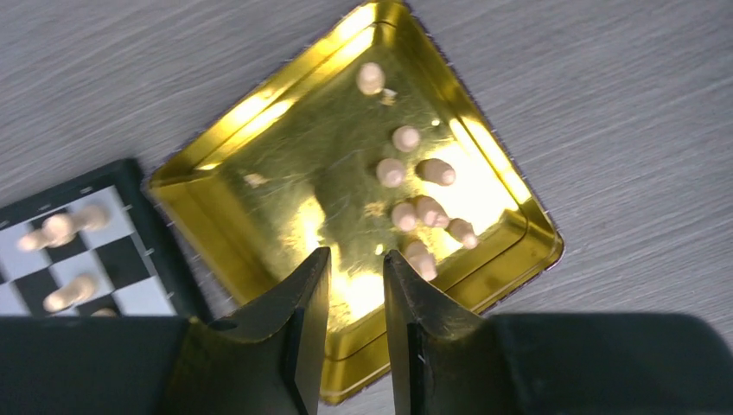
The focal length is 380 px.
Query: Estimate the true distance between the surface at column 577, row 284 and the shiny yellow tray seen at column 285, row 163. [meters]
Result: 0.218 meters.
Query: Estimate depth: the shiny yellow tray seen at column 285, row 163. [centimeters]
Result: 24.5 centimeters.
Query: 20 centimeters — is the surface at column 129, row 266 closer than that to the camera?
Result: No.
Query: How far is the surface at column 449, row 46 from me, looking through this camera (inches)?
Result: 9.2 inches.
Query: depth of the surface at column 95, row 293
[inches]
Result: 9.8 inches.
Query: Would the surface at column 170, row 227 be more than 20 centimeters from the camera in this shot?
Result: Yes.
